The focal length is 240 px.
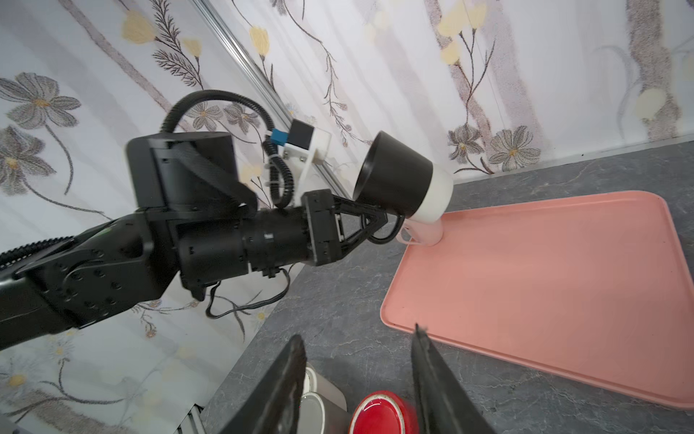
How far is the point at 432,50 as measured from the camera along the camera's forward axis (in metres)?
0.522

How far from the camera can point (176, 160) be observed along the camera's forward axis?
7.19 inches

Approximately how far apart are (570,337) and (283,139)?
392mm

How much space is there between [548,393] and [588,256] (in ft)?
0.595

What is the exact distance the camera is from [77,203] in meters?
0.525

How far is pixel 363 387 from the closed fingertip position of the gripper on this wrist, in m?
0.375

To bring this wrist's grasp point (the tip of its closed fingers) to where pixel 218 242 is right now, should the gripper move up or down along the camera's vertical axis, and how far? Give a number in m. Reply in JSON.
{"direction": "up", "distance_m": 0.023}

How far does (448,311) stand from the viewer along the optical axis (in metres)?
0.401

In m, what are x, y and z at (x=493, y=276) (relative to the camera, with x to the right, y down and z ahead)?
(0.222, 0.103, 0.399)

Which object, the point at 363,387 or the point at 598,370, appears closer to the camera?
the point at 598,370

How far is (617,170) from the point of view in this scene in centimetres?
40.6

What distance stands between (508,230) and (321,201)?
1.233 ft

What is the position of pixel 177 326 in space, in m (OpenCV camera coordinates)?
(-0.451, 0.277, 0.614)

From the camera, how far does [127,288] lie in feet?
0.623

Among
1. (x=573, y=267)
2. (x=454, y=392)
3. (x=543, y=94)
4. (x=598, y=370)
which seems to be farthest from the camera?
(x=543, y=94)

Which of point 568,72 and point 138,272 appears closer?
point 138,272

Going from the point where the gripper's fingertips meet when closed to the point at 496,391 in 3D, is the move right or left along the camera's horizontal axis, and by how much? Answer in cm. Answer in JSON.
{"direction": "right", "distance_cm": 17.0}

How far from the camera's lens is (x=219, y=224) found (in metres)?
0.219

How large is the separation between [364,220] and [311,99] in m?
0.607

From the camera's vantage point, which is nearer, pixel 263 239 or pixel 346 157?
pixel 263 239

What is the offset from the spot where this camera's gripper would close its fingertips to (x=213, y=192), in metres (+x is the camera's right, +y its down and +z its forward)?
(-0.116, -0.063, 0.104)

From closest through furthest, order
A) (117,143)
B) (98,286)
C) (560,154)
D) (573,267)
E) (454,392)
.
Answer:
(454,392), (98,286), (573,267), (560,154), (117,143)

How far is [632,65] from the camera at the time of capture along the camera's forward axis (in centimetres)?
38.9

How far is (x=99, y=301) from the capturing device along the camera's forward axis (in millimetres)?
188

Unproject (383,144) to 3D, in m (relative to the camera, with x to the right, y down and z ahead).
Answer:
(0.029, -0.066, 0.268)

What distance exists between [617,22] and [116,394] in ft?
3.731

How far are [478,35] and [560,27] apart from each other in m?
0.125
